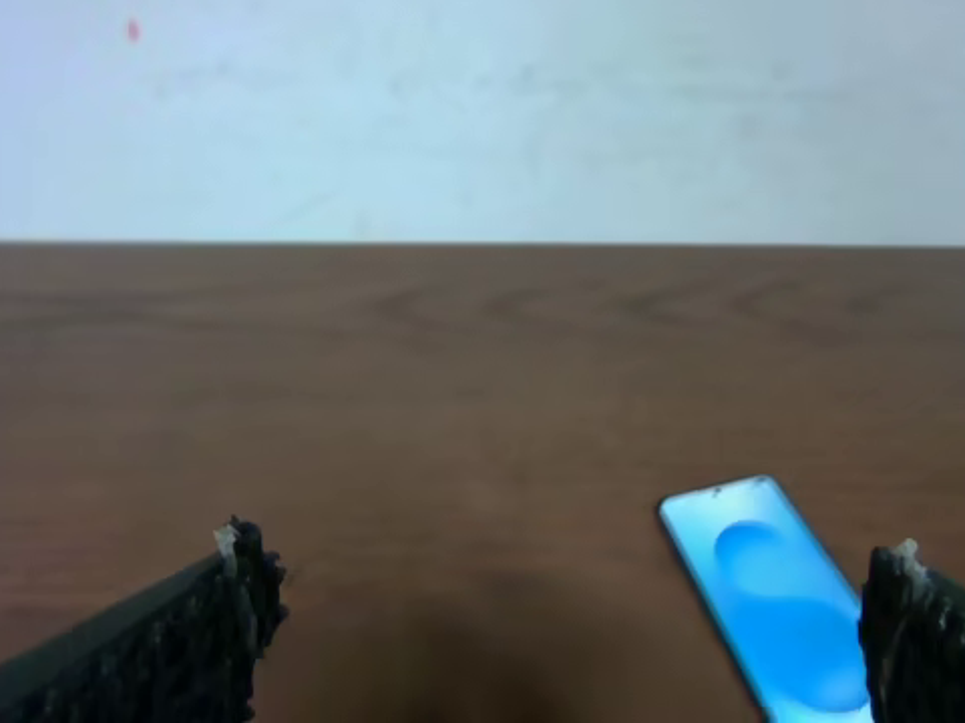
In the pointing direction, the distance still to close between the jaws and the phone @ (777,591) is 0.166 metres.
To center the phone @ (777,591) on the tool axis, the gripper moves 0.099 metres to the right and 0.168 metres down.
